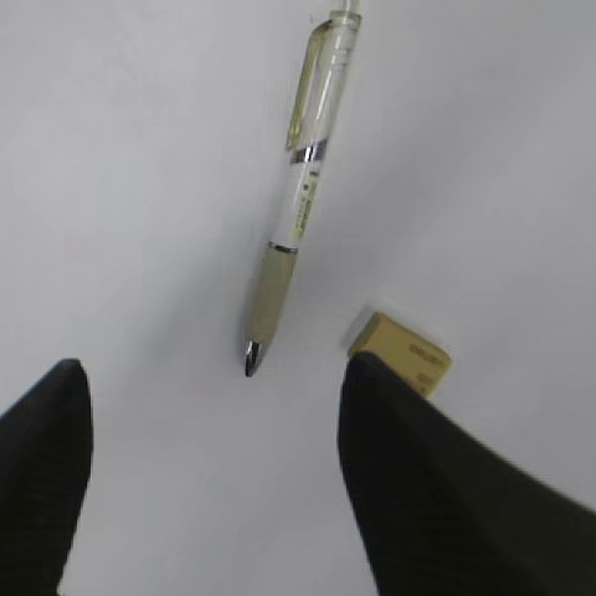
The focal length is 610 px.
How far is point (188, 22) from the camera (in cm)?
20.5
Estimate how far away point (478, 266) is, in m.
0.228
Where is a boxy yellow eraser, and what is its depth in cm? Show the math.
Location: (399, 352)
Edges: (361, 332), (440, 379)
Apparent size = sqrt((440 - 361)^2 + (379 - 332)^2) = 92 px
Physical size: about 3.4 cm
Distance from the camera = focal length * physical size / apparent size = 610 * 3.4 / 92 = 22.5 cm
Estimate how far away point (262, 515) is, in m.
0.258
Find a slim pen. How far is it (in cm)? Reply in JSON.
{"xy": [303, 204], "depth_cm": 21.2}
